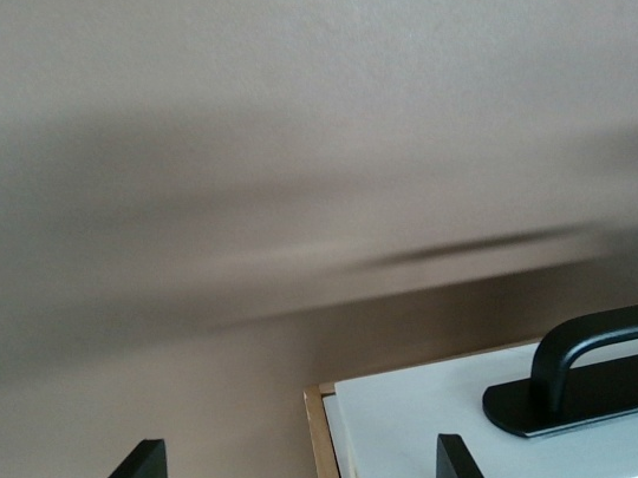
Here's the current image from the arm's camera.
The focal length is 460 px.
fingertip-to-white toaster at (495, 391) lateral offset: No white toaster visible
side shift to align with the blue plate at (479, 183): Blue plate not found
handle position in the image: (614, 361)
